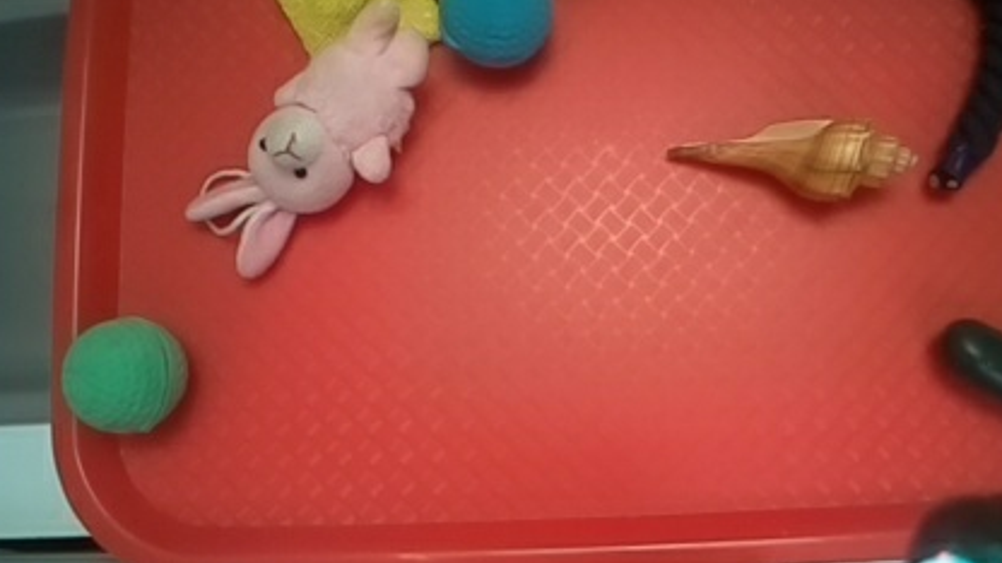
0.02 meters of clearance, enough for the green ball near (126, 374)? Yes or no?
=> no
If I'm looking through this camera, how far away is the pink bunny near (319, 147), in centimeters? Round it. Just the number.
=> 27
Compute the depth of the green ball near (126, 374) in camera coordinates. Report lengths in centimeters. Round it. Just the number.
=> 26
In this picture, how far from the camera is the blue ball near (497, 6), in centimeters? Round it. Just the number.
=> 27
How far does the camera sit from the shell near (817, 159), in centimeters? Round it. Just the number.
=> 28
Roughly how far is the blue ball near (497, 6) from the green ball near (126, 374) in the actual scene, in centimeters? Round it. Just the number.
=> 17
